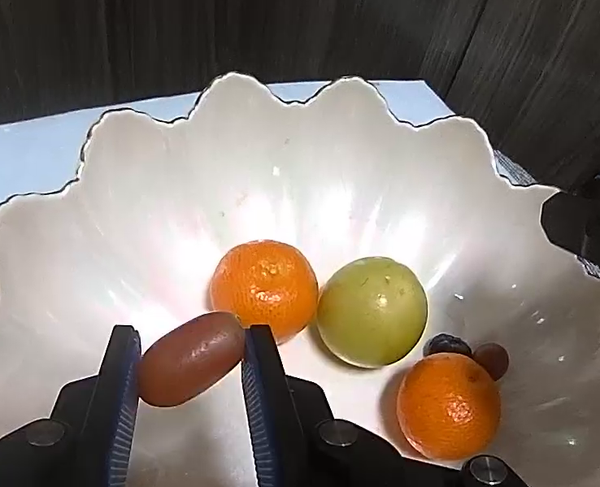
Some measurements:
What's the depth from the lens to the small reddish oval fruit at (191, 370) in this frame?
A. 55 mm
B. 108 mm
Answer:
B
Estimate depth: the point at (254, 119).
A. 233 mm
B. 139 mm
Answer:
A
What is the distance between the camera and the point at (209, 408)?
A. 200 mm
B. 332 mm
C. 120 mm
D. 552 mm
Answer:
A
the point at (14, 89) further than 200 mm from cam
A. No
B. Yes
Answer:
B
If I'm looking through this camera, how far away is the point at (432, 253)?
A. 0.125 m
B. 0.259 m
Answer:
B
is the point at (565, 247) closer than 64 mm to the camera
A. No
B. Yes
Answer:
A
